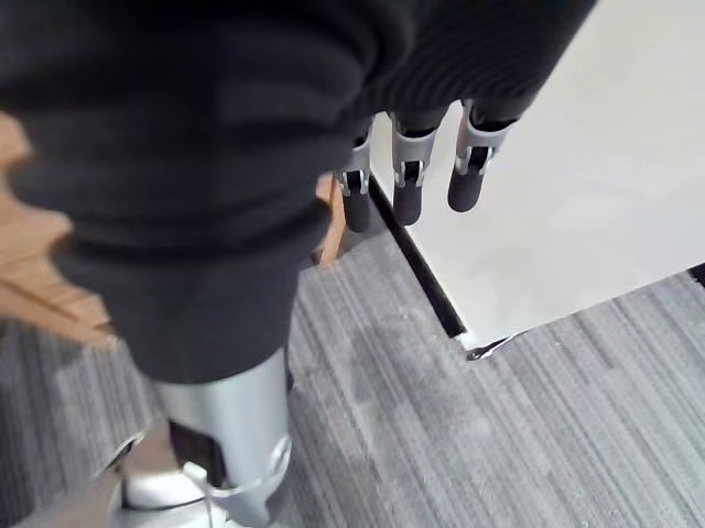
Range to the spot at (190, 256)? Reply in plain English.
Along the camera's viewing axis, the spot at (190, 256) is 7.6 centimeters out.
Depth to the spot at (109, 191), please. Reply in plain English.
From the viewpoint of this photo, the spot at (109, 191) is 6.8 centimeters away.
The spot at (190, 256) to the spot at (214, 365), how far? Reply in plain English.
The Euclidean distance from the spot at (190, 256) to the spot at (214, 365) measures 4.0 centimeters.
